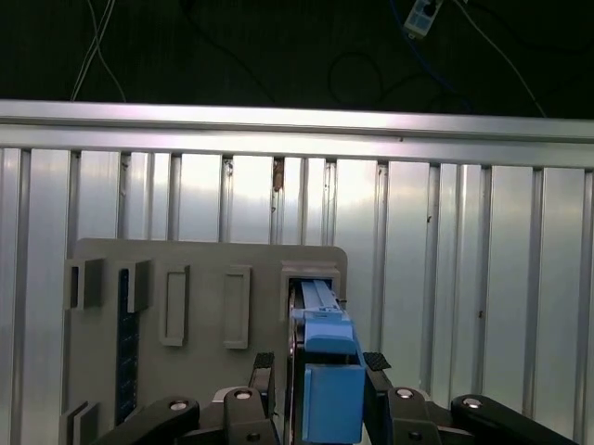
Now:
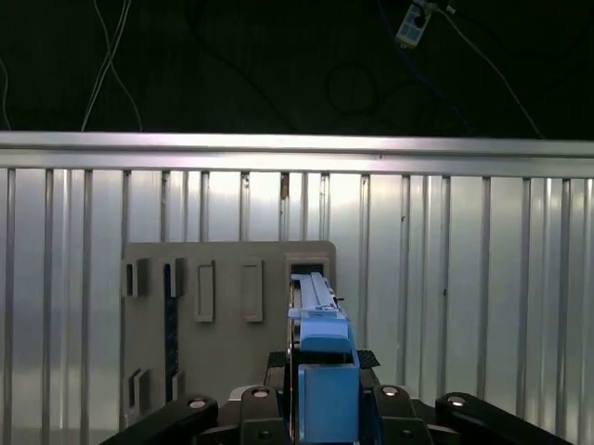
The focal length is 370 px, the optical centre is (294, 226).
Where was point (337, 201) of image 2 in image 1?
[345, 195]
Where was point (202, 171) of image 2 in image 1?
[173, 153]
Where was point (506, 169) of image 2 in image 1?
[563, 158]
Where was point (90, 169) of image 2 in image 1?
[28, 148]
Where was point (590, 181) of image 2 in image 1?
out of view
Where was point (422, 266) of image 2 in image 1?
[453, 280]
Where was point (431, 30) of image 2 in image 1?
[441, 19]
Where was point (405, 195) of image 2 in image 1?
[432, 188]
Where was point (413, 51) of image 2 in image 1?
[422, 42]
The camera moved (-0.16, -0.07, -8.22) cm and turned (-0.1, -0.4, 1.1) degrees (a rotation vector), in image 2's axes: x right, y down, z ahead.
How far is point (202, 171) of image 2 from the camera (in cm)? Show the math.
Same point in image 1: (173, 153)
Lens distortion: small
With the camera's turn undone = (173, 153) rotated by (0.1, 0.4, -1.1) degrees = (174, 155)
Disparity in x = 174 - 202 = -28 px
Pixels from centre = 174 - 294 = -120 px
Depth = (focal length * move right - pixels from centre * move ahead) / disparity = (370 * (-0.16) - (-120) * (-8.22)) / (-28) = (-59.2 - 986.4) / (-28) = -1045.6 / (-28) = 37.3 cm
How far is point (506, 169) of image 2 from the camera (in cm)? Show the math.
Same point in image 1: (563, 158)
Lens distortion: small
With the camera's turn undone = (563, 158) rotated by (0.1, 0.4, -1.1) degrees = (566, 152)
Disparity in x = 566 - 506 = 60 px
Pixels from centre = 566 - 294 = 272 px
Depth = (focal length * move right - pixels from centre * move ahead) / disparity = (370 * (-0.16) - 272 * (-8.22)) / 60 = (-59.2 - (-2235.84)) / 60 = 2176.64 / 60 = 36.3 cm
